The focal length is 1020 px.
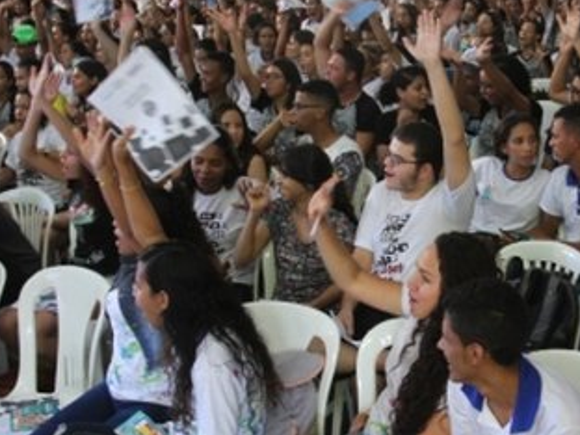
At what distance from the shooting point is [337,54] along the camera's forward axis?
5.25m

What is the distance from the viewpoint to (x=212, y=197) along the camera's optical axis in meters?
4.07

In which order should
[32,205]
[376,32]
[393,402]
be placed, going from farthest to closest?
[376,32] → [32,205] → [393,402]

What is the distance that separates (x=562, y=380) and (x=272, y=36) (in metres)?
5.24

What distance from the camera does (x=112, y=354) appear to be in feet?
10.9

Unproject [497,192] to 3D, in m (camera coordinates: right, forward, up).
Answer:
(0.84, 4.07, 0.10)

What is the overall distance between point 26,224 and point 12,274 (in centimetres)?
84

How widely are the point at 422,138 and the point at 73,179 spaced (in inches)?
67.6

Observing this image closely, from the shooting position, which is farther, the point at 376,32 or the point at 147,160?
the point at 376,32

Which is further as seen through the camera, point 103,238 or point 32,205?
point 32,205

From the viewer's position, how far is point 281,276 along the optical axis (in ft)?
12.5

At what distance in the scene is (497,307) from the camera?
218 centimetres

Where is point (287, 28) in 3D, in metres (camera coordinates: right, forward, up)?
(-0.01, 6.97, 1.28)

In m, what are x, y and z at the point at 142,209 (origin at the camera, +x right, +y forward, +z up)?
(-0.45, 3.23, 0.03)

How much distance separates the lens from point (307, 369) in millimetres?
2869

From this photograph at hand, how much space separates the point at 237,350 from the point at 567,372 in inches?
33.5

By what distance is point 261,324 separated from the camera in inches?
125

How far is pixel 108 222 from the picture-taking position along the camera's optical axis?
390 centimetres

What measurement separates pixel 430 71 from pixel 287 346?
3.54ft

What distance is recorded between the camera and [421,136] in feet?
11.3

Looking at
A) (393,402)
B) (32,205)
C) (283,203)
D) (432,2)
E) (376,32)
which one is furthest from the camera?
(432,2)

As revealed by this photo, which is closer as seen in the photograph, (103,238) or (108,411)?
(108,411)

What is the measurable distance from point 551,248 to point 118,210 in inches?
57.9
